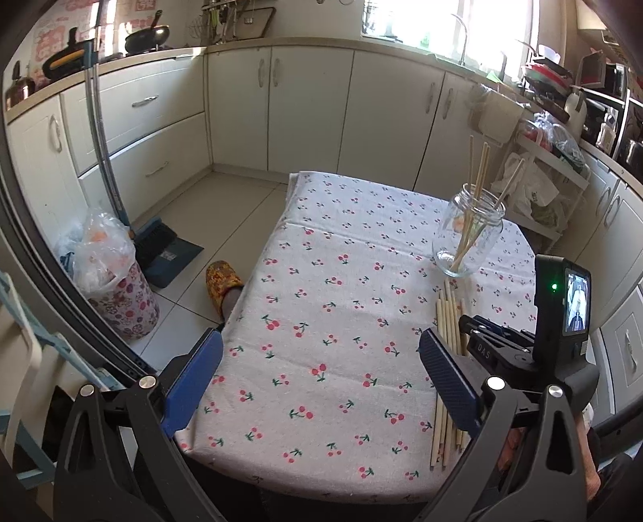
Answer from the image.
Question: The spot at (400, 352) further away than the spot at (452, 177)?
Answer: No.

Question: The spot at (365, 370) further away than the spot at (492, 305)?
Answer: No.

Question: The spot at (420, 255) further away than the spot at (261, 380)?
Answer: Yes.

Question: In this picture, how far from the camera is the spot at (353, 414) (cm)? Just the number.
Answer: 17.8

